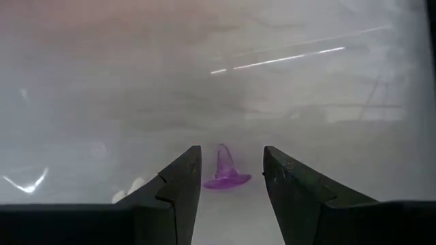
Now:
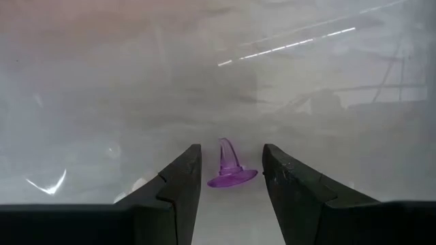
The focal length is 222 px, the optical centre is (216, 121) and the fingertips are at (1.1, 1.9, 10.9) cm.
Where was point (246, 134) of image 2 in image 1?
[239, 141]
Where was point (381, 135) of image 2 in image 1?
[364, 148]
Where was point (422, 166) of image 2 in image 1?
[398, 178]
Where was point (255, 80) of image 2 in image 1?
[248, 91]
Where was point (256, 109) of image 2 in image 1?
[248, 118]
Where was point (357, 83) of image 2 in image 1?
[344, 100]
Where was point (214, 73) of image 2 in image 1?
[210, 82]
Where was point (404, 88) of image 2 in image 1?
[386, 109]
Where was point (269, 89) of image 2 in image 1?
[261, 100]
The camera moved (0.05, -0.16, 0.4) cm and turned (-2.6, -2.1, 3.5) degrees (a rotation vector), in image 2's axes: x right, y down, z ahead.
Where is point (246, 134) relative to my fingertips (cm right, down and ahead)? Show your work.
In image 1: (239, 141)
Lens distortion: small
With the camera's turn undone = (239, 141) rotated by (2.6, 2.1, -3.5) degrees = (248, 129)
Parallax in y = 129 - 134 = -5 px, too small to triangulate
Estimated depth ≈ 10.7 cm
Right of the camera = (x - centre x) · depth / focal length = (246 - 216) · 10.7 / 222 = 1.4 cm
Down from the camera = (y - centre y) · depth / focal length = (134 - 121) · 10.7 / 222 = 0.6 cm
Offset = (right, down, depth) - fingertips = (1.4, 0.6, 10.7) - (1.1, 1.9, 10.9) = (0.3, -1.3, -0.2) cm
Between the fingers? maybe
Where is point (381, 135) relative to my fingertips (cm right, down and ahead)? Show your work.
In image 1: (364, 148)
Lens distortion: small
With the camera's turn undone = (364, 148) rotated by (2.6, 2.1, -3.5) degrees = (377, 129)
Parallax in y = 129 - 135 = -6 px, too small to triangulate
Estimated depth ≈ 10.6 cm
Right of the camera = (x - centre x) · depth / focal length = (381 - 216) · 10.6 / 222 = 7.9 cm
Down from the camera = (y - centre y) · depth / focal length = (135 - 121) · 10.6 / 222 = 0.7 cm
Offset = (right, down, depth) - fingertips = (7.9, 0.7, 10.6) - (1.1, 1.9, 10.9) = (6.8, -1.2, -0.3) cm
Between the fingers? no
